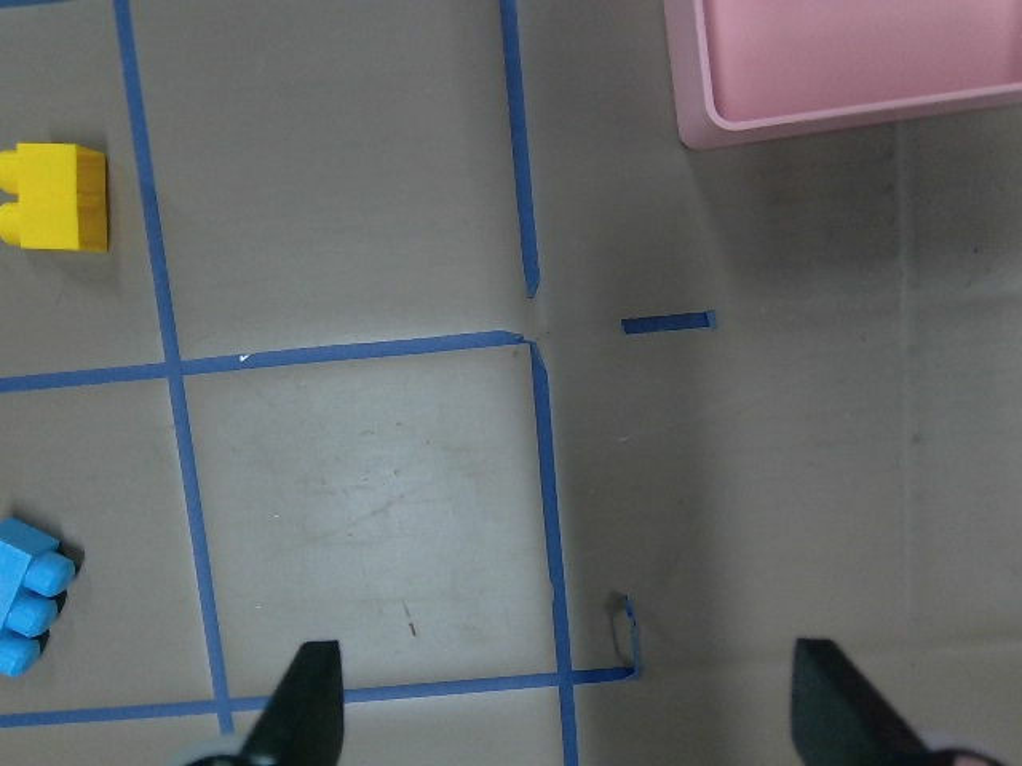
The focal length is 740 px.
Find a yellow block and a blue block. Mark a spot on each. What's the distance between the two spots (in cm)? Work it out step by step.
Yellow block: at (58, 179), depth ≈ 44.4 cm
Blue block: at (37, 573), depth ≈ 47.7 cm
Offset across the image ≈ 24.8 cm
Depth offset = 47.7 − 44.4 = 3.3 cm
Total distance = √(offset across the image² + depth offset²) = √(24.8² + 3.3²) = 25.0 cm
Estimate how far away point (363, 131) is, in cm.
46.8
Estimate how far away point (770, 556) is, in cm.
50.0
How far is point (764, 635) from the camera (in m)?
0.507
